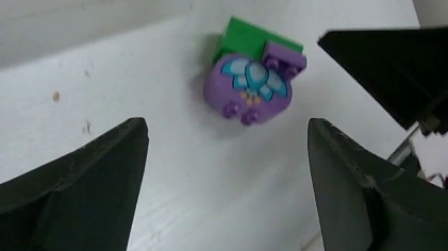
Could you tell me how long the purple brick near (281, 59) is in the real world? Report lengths in cm. Leave out the unit.
3.2
Test: the purple block near (243, 88) width greater than 11 centimetres?
no
the purple brick near (281, 59) how wide
Report lengths in cm. Leave out the unit.
2.0
Distance from the purple brick near (281, 59) to the green brick near (245, 38)? Report lengths in cm. Leave out the unit.
3.4
